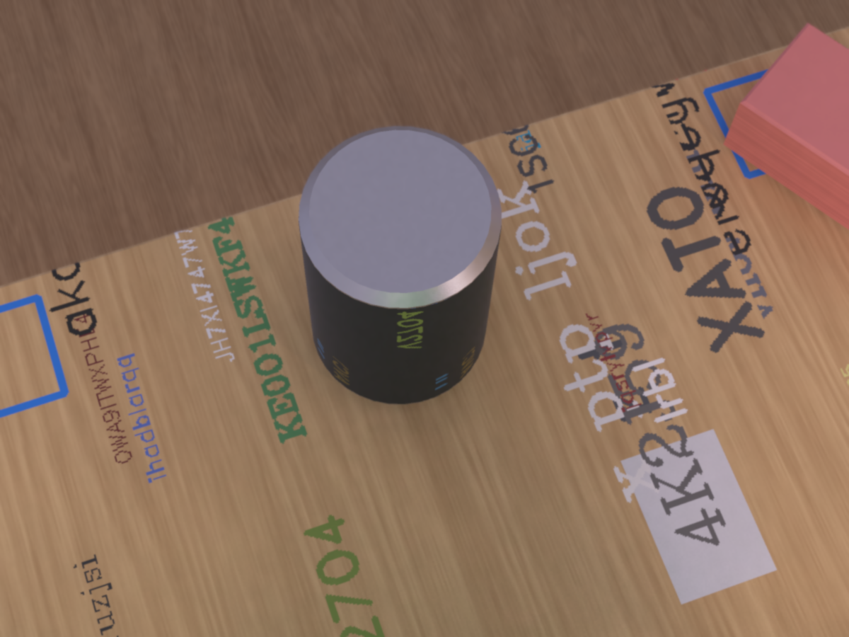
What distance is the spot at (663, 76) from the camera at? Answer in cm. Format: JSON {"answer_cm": 166.9}
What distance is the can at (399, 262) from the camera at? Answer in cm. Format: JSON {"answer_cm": 55.2}
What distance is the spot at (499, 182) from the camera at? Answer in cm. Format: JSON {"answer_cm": 68.9}
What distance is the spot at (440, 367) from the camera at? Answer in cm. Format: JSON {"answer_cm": 61.4}
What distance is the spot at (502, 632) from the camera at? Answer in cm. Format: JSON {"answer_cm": 61.1}
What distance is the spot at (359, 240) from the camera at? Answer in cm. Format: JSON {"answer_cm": 55.5}
